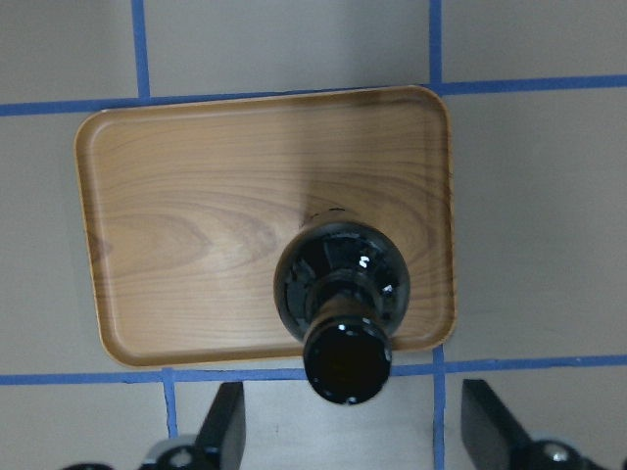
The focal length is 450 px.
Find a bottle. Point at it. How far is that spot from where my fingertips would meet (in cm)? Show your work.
Where the fingertips would meet: at (351, 399), depth ~ 16.0 cm
Bottle: at (340, 276), depth ~ 20.4 cm
Forward = object depth - fingertip depth = 20.4 - 16.0 = 4.4 cm
Right of the fingertips ~ -0.2 cm
Down from the fingertips ~ -3.9 cm
Total distance = sqrt(forward**2 + right**2 + down**2) = sqrt(4.4**2 + (-0.2)**2 + (-3.9)**2) = 5.9 cm
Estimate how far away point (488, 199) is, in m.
0.386
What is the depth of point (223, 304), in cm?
39.9
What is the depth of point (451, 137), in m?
0.379
